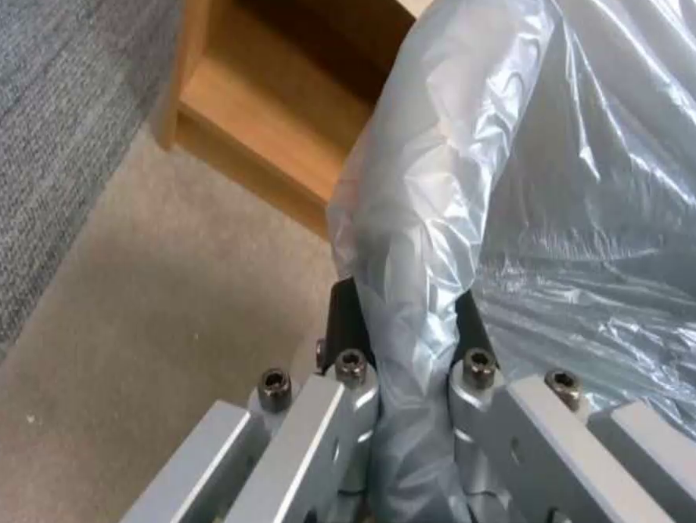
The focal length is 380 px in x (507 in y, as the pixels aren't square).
Operator: Looking at this photo, what's the depth of the surface at <282, 104>?
Robot: The photo places the surface at <282, 104> at a depth of 0.520m.
Operator: The surface at <28, 56> — depth?
Robot: From the lens, the surface at <28, 56> is about 0.434m away.
Operator: Who is nearer to the camera, the surface at <238, 110> or the surface at <31, 237>?
Robot: Between the surface at <238, 110> and the surface at <31, 237>, the one that comes first in depth is the surface at <31, 237>.
Operator: So how far is the surface at <31, 237> from the surface at <282, 104>?
Robot: In the real scene, the surface at <31, 237> and the surface at <282, 104> are separated by 0.297m, point to point.
Operator: Give me the range from the camera to the surface at <233, 49>.
Robot: The distance between the lens and the surface at <233, 49> is 0.509m.
Operator: Guess how far the surface at <84, 121> is from the lens.
Robot: The camera sees the surface at <84, 121> at a depth of 0.440m.
Operator: How far is the surface at <135, 140> from where the picture was taken?
Robot: Measured from the camera, the surface at <135, 140> is 0.464m away.
